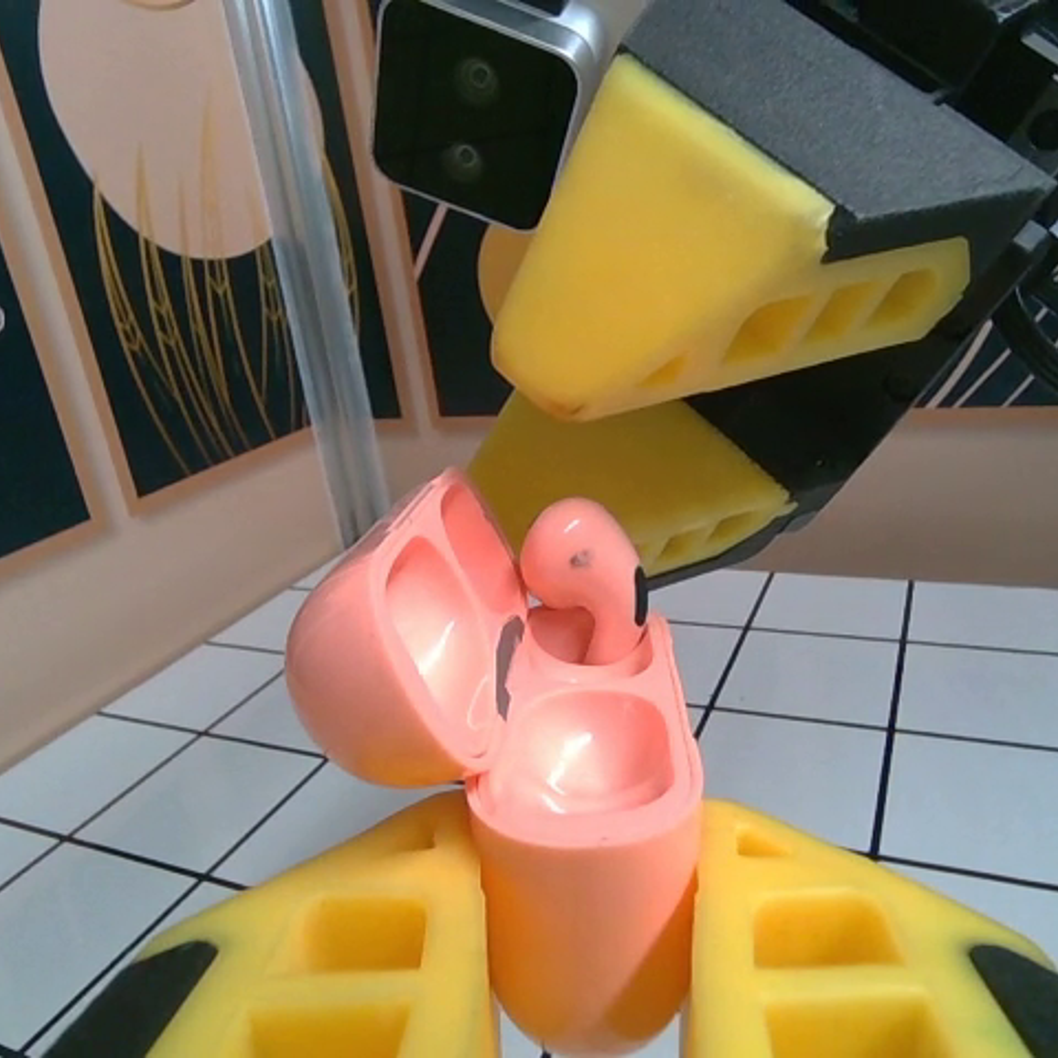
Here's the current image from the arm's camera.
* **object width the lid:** 2.2 cm
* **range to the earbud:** 9.4 cm
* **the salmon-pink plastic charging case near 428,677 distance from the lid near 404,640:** 0.4 cm
